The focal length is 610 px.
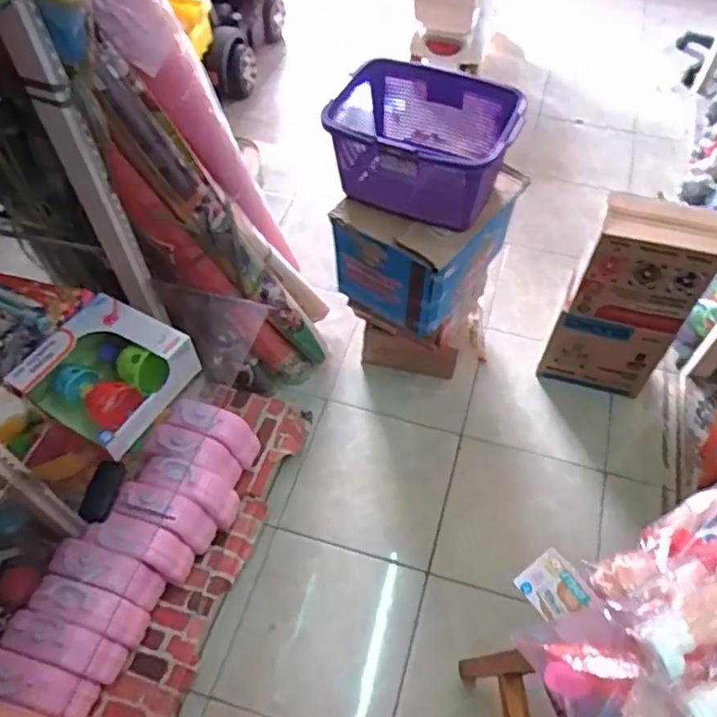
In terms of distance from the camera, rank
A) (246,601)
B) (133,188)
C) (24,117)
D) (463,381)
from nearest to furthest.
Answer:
(24,117) < (133,188) < (246,601) < (463,381)

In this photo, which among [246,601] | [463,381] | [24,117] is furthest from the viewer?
[463,381]

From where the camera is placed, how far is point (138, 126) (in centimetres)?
114.4

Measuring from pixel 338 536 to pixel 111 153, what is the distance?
0.989 meters

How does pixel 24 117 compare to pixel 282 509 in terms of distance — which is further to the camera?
pixel 282 509

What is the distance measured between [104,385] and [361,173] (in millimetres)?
662

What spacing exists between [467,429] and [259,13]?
71.15 inches

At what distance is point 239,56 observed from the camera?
2.304 metres

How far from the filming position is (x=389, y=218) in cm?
136.4

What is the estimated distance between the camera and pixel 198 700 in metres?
1.302

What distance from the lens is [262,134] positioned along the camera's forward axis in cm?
259.8

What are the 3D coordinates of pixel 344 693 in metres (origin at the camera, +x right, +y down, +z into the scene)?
(-0.030, 0.727, 1.325)

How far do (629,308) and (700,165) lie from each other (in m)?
0.760

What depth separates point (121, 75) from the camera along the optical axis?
3.511 ft

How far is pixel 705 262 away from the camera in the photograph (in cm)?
129.0

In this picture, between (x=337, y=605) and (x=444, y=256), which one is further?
(x=337, y=605)

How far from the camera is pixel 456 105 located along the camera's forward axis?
53.68 inches

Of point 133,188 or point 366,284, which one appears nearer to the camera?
point 133,188

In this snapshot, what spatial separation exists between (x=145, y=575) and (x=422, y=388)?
2.770ft

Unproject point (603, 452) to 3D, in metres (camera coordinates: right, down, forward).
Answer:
(0.666, 0.254, 1.635)

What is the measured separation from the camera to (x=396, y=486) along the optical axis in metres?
1.589

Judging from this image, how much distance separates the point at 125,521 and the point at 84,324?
425 millimetres

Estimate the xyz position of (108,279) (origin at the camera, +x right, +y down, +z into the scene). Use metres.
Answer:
(-0.562, -0.178, 1.398)
